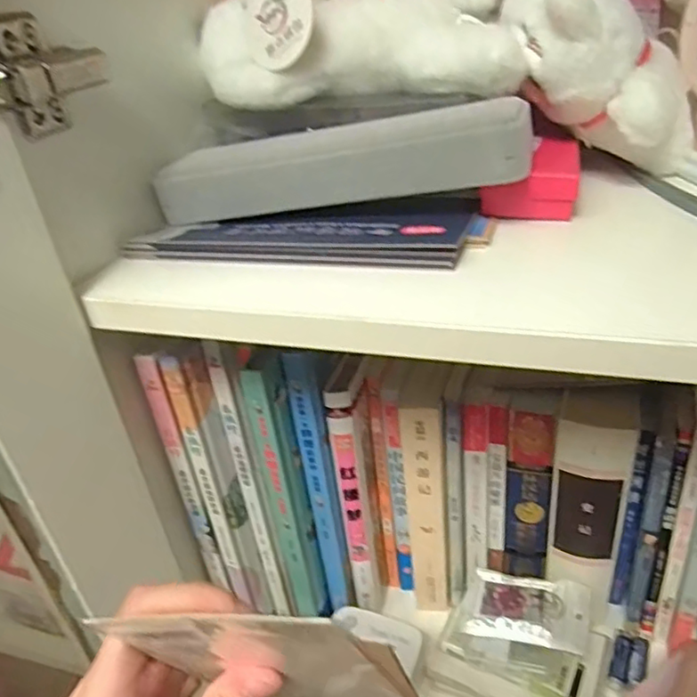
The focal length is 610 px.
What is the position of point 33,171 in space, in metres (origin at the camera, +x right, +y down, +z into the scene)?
(-0.147, -0.083, 0.299)

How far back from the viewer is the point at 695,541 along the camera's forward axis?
1.346ft

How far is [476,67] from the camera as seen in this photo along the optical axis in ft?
1.078

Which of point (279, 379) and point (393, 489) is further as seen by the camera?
point (393, 489)

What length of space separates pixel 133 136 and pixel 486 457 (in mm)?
336

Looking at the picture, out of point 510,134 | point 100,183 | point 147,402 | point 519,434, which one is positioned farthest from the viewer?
point 519,434

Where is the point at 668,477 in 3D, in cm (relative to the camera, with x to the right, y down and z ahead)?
(22.3, 9.0, 40.8)

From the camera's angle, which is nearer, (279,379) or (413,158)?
(413,158)

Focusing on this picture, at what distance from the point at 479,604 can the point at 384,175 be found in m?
0.355

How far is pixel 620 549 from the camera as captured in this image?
0.485 metres

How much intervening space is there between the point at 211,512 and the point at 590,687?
0.324 metres

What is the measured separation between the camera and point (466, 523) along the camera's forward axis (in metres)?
0.515

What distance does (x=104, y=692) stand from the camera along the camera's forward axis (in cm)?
22.4

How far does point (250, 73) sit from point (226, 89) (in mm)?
19

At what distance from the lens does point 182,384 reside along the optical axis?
0.379 metres

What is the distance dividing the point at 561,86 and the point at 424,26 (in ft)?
0.281

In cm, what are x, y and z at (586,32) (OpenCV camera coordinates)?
(12.3, -16.3, 30.9)

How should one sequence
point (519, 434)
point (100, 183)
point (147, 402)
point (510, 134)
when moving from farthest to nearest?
1. point (519, 434)
2. point (147, 402)
3. point (100, 183)
4. point (510, 134)

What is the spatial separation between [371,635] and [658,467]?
262 mm

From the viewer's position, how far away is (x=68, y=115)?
319 millimetres

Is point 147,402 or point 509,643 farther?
point 509,643

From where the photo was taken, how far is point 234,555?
1.483 ft

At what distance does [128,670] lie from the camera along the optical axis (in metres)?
0.226
